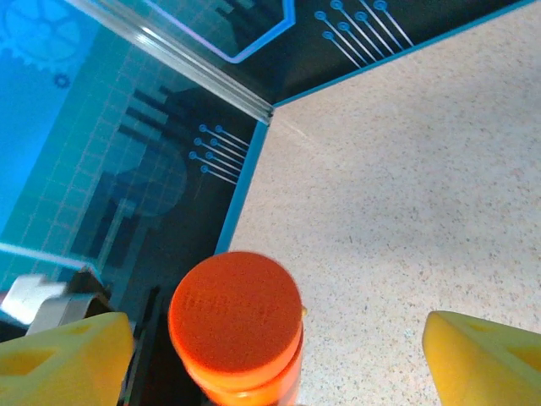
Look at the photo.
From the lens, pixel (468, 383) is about 74 mm away.
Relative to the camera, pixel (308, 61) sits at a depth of 674 mm.
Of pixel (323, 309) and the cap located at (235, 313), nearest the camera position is the cap located at (235, 313).
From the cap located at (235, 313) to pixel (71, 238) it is 647 mm.
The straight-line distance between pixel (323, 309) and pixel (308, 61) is 486 mm.
